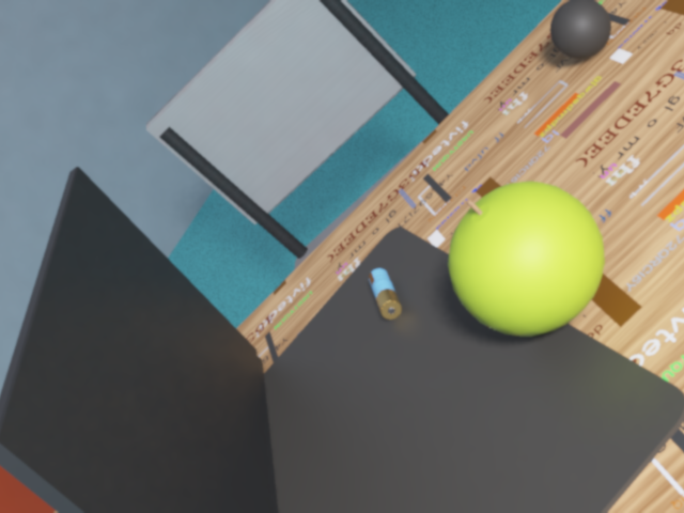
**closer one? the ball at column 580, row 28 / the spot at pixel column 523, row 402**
spot at pixel column 523, row 402

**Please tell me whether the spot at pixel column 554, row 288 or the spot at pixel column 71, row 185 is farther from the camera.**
spot at pixel column 71, row 185

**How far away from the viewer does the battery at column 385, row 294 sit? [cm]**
68.1

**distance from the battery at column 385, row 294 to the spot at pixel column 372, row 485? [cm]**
15.0

